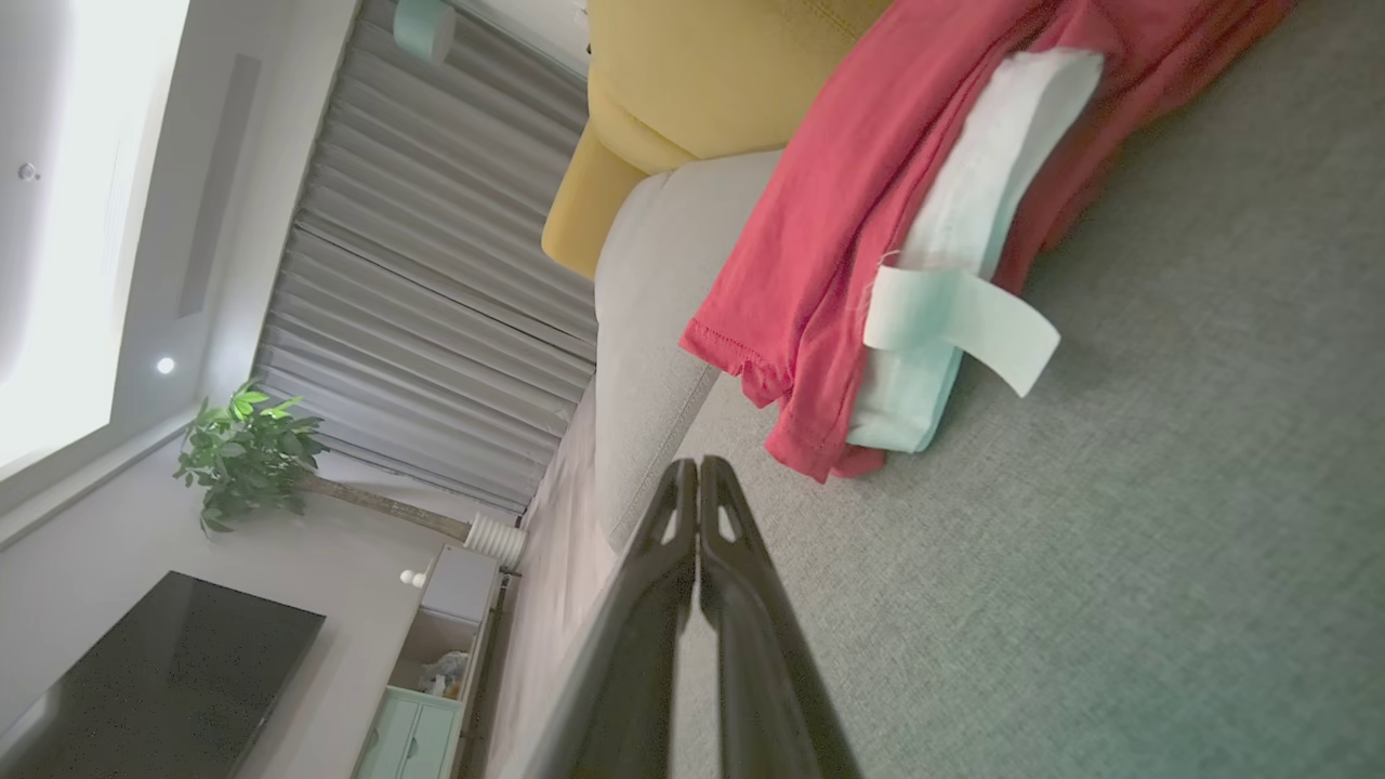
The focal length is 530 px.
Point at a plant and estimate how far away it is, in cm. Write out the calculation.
Position in the image: (247, 452)
Edges: (222, 531), (268, 405)
Span in the image = sqrt((268 - 222)^2 + (531 - 405)^2) = 134 px
Physical span ≈ 72.2 cm
Depth = focal length * physical span / span in the image = 530 * 72.2 / 134 = 285.6 cm
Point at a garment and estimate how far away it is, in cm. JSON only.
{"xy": [776, 326], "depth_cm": 22.9}
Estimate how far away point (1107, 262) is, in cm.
15.2
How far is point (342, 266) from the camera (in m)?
3.298
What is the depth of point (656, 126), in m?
1.353
